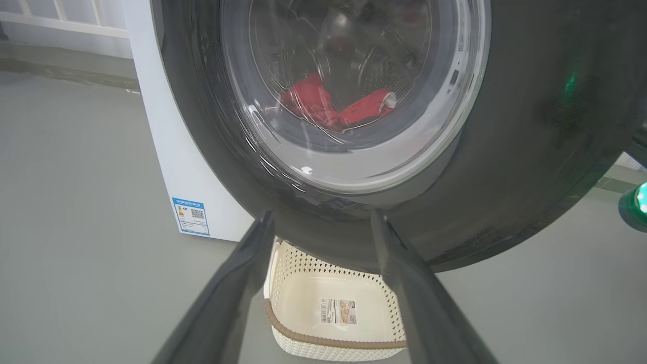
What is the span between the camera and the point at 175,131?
423 millimetres

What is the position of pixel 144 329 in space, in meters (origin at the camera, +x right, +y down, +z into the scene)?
(-0.317, 0.260, 0.412)

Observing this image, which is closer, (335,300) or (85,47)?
(335,300)

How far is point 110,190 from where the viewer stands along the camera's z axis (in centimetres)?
61.8

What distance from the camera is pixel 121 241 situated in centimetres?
52.6

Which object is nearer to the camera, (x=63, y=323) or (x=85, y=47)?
(x=63, y=323)

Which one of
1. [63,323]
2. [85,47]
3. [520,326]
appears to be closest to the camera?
[63,323]

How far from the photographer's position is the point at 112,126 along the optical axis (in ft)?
2.663

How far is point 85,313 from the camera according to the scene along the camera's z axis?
0.406 m

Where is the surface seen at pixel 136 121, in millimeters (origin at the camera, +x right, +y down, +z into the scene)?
(-655, -211, 861)

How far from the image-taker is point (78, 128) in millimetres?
770

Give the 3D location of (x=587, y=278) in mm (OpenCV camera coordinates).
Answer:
(938, 339, 812)

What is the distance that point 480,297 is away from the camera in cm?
64.4

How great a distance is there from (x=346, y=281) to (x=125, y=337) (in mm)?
439

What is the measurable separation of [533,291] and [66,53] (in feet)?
6.543

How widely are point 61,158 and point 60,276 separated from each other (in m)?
0.400

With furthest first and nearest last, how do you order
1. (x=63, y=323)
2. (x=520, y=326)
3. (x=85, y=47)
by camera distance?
(x=85, y=47) > (x=520, y=326) > (x=63, y=323)

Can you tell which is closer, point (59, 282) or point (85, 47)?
point (59, 282)

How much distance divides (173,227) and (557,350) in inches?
39.61

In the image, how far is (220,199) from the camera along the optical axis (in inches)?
19.80

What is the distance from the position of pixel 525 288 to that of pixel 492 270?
0.348ft

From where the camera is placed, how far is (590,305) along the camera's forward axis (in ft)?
2.342

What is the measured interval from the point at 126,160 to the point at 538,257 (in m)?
1.379
